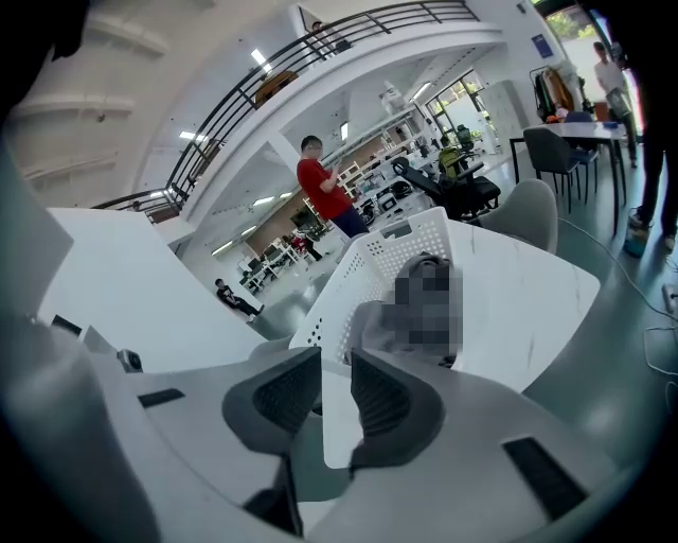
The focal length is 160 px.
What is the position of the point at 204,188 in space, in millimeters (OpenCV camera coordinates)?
(-2529, -1545, 2314)

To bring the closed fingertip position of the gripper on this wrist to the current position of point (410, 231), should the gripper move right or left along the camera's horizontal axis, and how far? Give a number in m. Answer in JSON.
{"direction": "right", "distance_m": 0.196}

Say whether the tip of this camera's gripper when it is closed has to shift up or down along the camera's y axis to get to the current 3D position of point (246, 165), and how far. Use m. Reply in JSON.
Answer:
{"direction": "up", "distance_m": 1.915}

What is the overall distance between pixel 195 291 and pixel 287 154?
232.0cm

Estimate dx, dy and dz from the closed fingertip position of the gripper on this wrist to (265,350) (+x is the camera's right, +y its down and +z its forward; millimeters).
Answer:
(-364, 356, 615)

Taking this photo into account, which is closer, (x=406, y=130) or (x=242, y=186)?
(x=406, y=130)

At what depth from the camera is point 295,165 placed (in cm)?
226.1

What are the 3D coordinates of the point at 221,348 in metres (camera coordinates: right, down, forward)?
(-0.892, 0.601, 0.994)

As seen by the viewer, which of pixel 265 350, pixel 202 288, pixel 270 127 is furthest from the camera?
pixel 270 127

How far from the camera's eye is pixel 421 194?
2.550m

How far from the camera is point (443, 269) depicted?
0.269 meters

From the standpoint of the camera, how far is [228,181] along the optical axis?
2356 mm

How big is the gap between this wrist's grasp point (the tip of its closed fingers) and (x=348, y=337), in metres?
0.277

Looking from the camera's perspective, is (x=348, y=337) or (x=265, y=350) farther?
(x=265, y=350)

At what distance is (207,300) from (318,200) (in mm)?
1368

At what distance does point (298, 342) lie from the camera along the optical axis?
27.6 cm

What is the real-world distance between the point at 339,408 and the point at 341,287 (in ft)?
1.019

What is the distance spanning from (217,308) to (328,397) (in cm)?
123.7

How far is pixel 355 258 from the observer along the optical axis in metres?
0.460

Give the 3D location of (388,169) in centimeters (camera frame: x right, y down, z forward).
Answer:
(79.9, -162.0, 227.0)

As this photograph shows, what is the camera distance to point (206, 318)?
100.4 cm

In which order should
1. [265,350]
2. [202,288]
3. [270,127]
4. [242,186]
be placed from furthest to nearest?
[242,186] → [270,127] → [202,288] → [265,350]

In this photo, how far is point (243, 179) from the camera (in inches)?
129.01

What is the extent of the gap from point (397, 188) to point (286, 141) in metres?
1.997

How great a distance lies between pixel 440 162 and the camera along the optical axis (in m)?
1.611

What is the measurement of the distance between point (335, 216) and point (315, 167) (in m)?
0.533

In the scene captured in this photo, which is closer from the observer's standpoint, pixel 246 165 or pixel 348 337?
pixel 348 337
